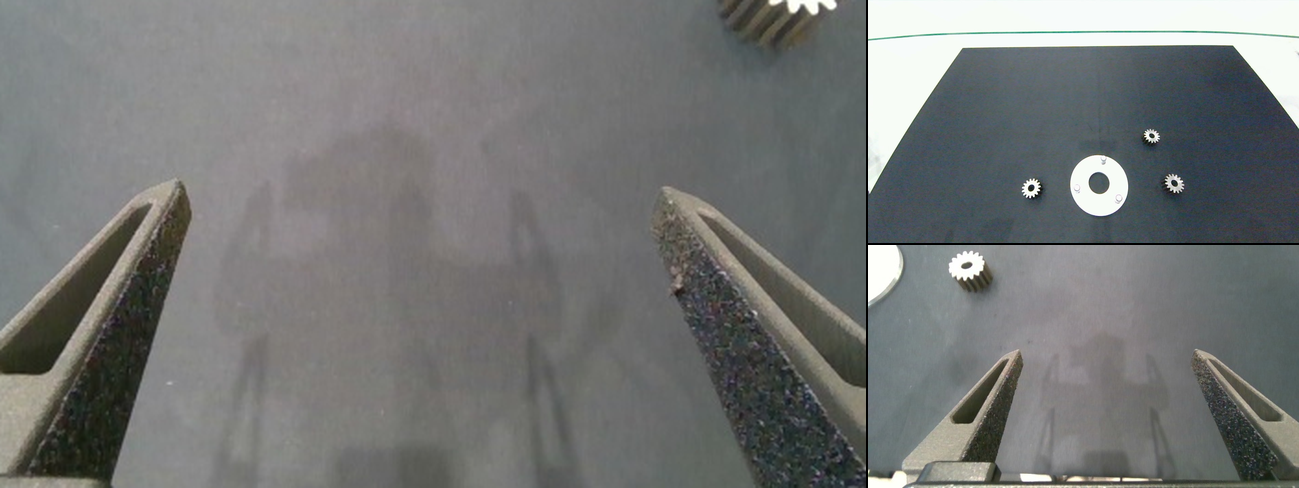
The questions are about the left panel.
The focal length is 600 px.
**Question:** Depth of point (x=319, y=439) from the viewer? Roughly is fine.
**Answer:** 22cm.

**Question:** Estimate depth: point (x=560, y=78). Roughly is fine.
**Answer:** 27cm.

**Question:** From point (x=46, y=397), how far is point (x=319, y=439)? Roughly is fine.
**Answer:** 16cm.

